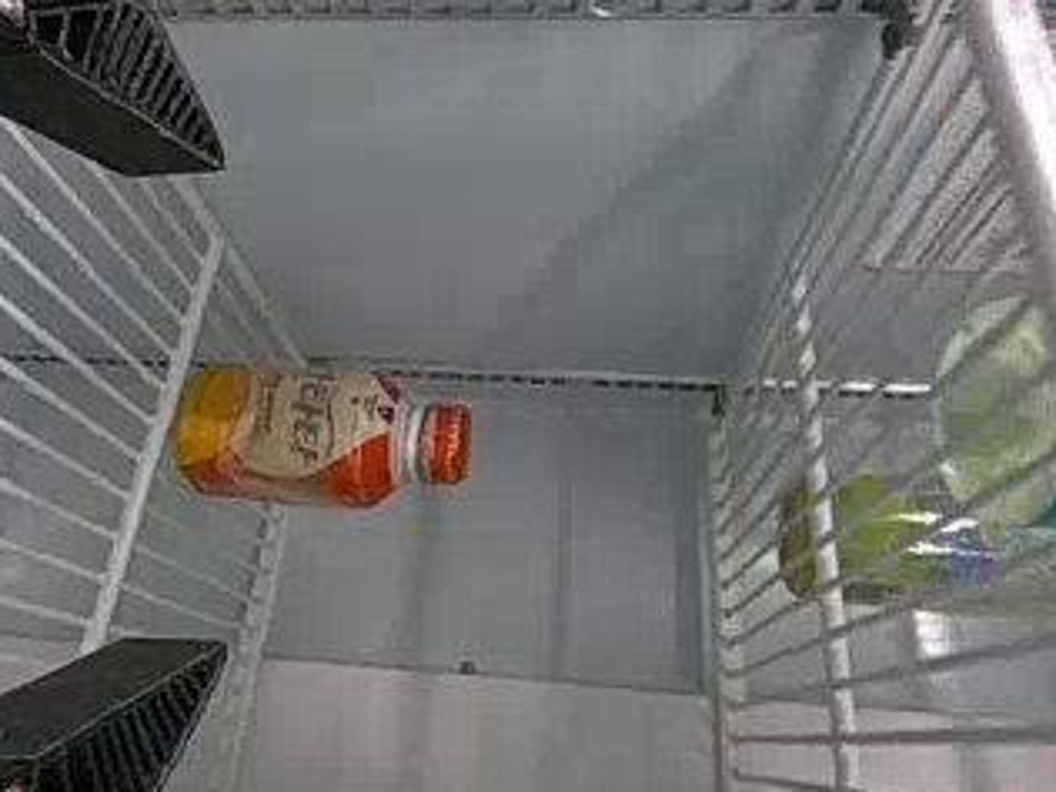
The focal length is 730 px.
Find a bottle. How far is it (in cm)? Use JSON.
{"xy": [295, 439], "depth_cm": 31.4}
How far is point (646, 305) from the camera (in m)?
0.401
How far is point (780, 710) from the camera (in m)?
0.410
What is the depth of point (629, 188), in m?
0.319
